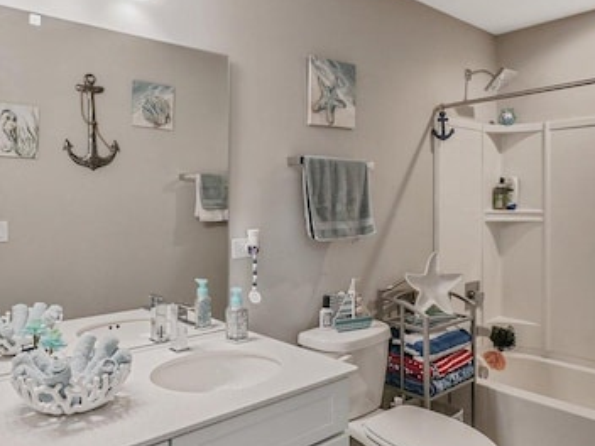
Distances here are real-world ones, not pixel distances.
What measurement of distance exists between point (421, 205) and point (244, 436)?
2.00m

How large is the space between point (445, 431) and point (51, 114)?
1792mm

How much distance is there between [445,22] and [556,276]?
166cm

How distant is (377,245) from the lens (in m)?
2.61

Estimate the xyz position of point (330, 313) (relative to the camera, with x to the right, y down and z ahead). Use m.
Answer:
(0.13, 0.39, 2.19)

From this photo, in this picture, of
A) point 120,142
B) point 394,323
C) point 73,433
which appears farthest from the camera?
point 394,323

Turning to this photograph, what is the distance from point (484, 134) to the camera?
3349mm

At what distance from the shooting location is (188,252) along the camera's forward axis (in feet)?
5.83

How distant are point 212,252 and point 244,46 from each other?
84 centimetres

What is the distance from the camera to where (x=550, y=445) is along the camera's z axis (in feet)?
8.17

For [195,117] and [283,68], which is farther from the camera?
[283,68]

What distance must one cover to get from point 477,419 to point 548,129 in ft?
5.87

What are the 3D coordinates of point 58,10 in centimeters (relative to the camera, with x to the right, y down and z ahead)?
(-74, -66, 146)

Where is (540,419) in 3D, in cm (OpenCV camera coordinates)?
(113, 93, 251)

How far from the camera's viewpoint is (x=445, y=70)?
120 inches

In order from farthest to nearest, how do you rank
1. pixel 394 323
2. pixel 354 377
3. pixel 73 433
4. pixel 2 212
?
pixel 394 323 → pixel 354 377 → pixel 2 212 → pixel 73 433

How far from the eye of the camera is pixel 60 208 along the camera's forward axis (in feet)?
4.70

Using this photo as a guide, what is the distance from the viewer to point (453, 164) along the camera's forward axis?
10.2ft

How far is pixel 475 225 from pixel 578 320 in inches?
30.5

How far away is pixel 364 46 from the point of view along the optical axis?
2515 mm

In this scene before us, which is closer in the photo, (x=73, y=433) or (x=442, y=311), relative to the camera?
(x=73, y=433)

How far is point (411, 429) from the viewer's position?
196cm

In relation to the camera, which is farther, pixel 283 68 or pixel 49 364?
pixel 283 68
